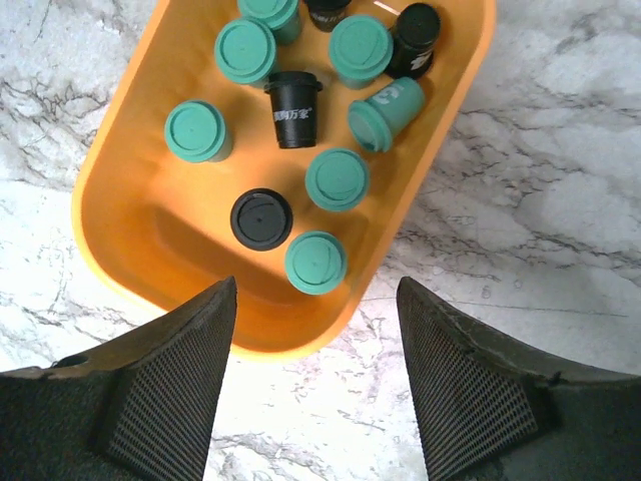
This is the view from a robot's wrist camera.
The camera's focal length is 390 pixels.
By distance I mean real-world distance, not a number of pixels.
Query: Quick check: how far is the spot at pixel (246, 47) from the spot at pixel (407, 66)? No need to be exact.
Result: approx. 10 centimetres
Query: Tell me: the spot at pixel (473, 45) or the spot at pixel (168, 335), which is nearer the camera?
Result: the spot at pixel (168, 335)
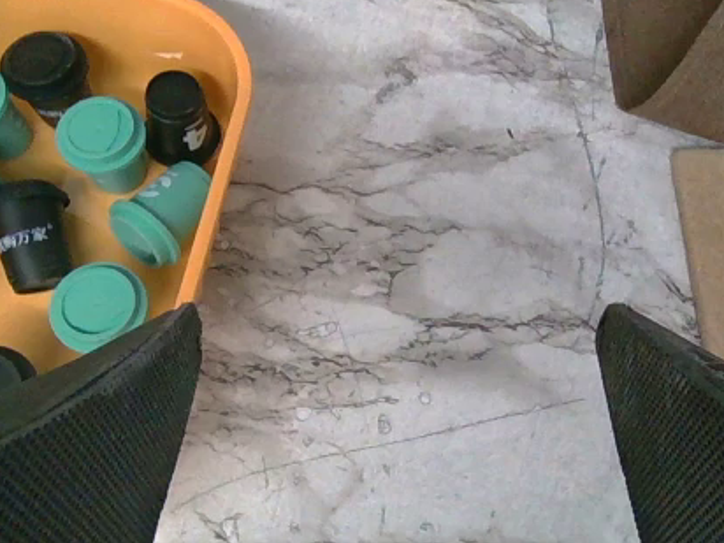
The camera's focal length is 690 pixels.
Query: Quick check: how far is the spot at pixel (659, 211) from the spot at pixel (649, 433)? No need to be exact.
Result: approx. 27 centimetres
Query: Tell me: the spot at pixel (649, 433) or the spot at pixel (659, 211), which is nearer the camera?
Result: the spot at pixel (649, 433)
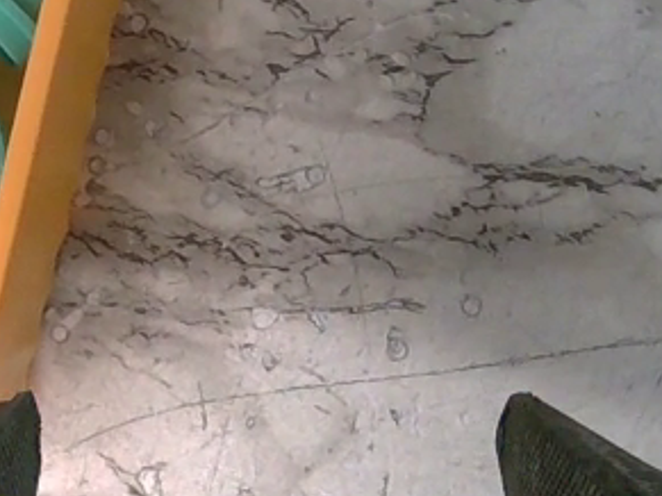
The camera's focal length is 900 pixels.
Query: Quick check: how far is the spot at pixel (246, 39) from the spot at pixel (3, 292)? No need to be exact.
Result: approx. 10 centimetres
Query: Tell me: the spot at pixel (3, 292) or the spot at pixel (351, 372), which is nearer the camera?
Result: the spot at pixel (3, 292)
